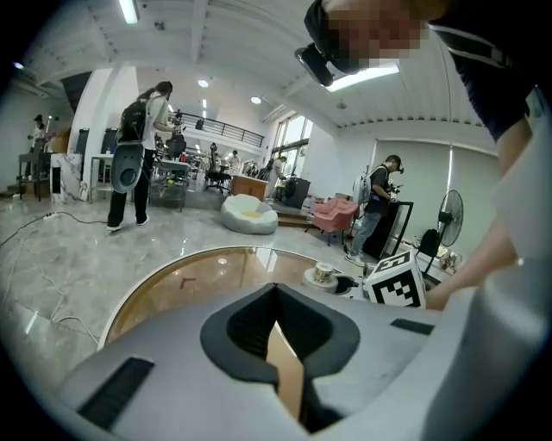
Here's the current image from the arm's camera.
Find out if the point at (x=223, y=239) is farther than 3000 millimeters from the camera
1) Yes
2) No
2)
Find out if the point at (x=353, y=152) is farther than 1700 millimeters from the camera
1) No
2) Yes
2)
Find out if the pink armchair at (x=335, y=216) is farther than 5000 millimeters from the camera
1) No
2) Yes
1)
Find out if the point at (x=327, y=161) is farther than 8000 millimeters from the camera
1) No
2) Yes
1)
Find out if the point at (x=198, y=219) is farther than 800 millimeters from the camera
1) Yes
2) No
1)
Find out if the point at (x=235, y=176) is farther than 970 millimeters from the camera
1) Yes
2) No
1)
